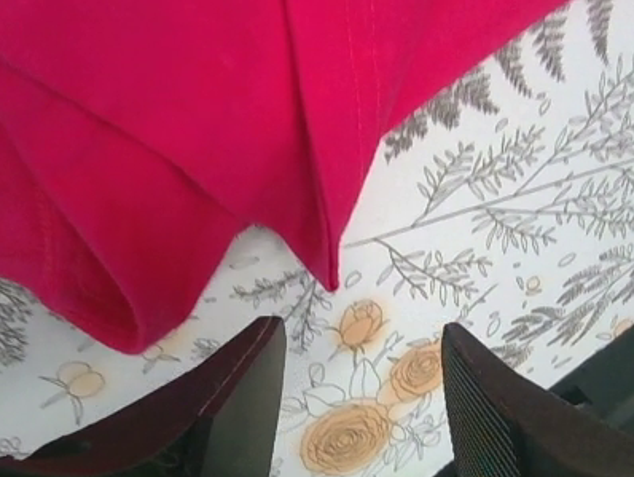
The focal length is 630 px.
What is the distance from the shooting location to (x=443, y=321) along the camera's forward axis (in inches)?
9.33

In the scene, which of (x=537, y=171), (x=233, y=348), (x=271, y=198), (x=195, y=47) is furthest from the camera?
(x=537, y=171)

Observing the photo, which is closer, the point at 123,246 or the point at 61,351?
the point at 123,246

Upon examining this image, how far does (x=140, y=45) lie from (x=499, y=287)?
0.514 feet

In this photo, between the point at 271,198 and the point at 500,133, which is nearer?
the point at 271,198

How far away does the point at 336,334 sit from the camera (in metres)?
0.223

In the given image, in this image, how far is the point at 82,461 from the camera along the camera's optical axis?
0.222 ft

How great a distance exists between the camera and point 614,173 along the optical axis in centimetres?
22.9

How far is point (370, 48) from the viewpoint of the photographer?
0.155m

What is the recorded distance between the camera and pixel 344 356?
0.230 metres

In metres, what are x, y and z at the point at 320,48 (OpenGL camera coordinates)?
(0.001, 0.045, -0.149)

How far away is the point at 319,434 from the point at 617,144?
0.519 ft

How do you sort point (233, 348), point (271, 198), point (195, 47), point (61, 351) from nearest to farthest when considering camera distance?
point (233, 348) → point (195, 47) → point (271, 198) → point (61, 351)

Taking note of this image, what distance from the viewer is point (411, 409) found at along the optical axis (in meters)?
0.254

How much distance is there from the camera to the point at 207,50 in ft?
0.489

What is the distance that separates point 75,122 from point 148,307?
0.049m

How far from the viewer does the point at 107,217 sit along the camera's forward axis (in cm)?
16.2

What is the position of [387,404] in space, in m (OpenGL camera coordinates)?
(0.029, -0.067, -0.249)

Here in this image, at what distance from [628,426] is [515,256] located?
6.04 inches

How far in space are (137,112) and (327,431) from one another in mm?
148

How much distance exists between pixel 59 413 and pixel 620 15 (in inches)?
8.75

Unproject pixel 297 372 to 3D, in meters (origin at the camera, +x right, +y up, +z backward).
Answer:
(-0.007, -0.048, -0.226)
